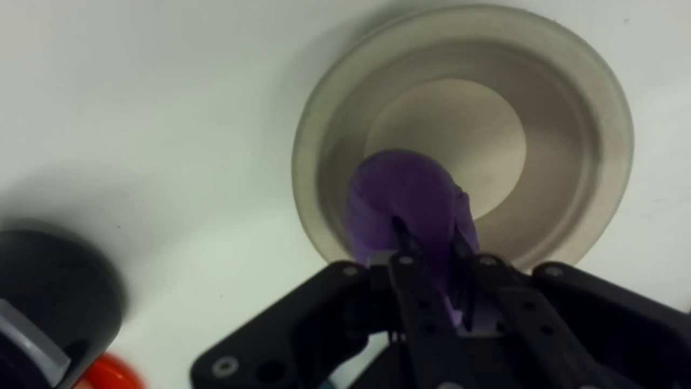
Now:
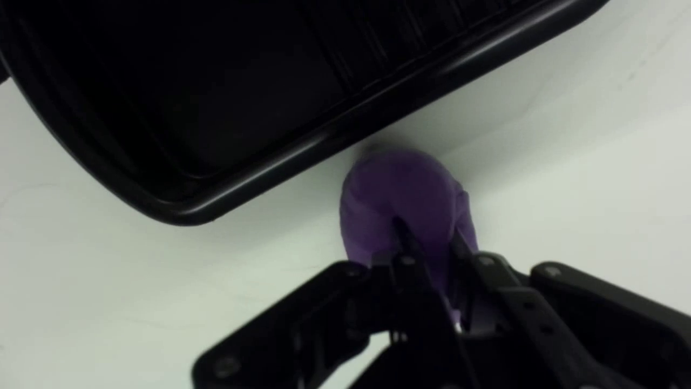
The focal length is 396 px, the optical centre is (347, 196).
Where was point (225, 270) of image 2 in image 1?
out of view
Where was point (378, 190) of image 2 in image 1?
moved
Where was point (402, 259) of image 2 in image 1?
on the gripper
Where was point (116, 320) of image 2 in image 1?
out of view
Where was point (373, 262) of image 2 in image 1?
on the gripper
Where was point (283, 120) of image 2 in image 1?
out of view
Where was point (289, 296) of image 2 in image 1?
on the gripper
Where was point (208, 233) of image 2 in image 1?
out of view
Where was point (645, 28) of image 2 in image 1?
out of view
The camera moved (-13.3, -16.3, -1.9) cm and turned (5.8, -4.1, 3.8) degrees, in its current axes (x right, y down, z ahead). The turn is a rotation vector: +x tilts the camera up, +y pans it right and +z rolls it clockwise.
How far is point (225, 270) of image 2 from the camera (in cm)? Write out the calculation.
Same point in image 1: out of view, so can't triangulate
Estimated depth ≈ 23.6 cm
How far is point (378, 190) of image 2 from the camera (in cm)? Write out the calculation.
Same point in image 1: it moved, so can't triangulate
Estimated depth ≈ 17.0 cm
